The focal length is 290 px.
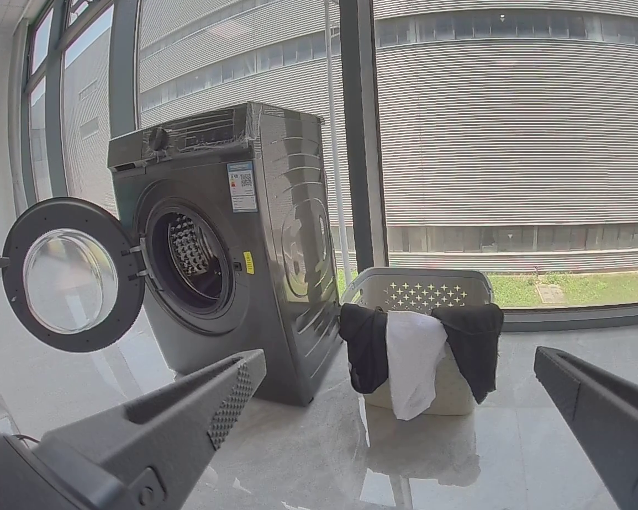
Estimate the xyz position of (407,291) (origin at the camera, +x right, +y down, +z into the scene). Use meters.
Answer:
(0.267, 0.117, 0.864)

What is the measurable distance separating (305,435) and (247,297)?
40.7 centimetres

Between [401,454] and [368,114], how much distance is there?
99.8 cm

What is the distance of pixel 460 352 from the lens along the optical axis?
55.1 cm

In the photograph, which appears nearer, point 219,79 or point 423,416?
point 423,416

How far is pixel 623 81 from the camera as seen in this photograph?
49.0 centimetres

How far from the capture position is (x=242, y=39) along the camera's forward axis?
1.09 meters

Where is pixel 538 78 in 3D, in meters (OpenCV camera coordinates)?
(0.695, -0.576, 0.639)

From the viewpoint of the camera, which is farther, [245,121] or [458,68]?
[458,68]

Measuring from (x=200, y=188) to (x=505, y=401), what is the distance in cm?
98.4

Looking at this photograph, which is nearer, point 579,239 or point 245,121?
point 245,121

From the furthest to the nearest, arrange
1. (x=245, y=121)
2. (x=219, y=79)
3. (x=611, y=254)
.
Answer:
1. (x=219, y=79)
2. (x=611, y=254)
3. (x=245, y=121)

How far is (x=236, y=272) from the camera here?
73.0 centimetres

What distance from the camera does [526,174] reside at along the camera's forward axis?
77.3cm

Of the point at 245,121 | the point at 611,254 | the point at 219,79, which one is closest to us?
the point at 245,121

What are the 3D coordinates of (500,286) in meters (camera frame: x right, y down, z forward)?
(0.679, 0.140, 0.954)

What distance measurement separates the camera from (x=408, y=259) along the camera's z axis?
1066mm

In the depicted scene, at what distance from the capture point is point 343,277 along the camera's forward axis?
47.84 inches

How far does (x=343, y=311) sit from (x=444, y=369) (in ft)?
0.91

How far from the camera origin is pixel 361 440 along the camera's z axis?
0.70m

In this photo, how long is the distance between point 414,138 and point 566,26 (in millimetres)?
694

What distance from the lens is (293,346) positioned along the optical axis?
0.77 m

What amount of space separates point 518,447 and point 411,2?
1395 mm
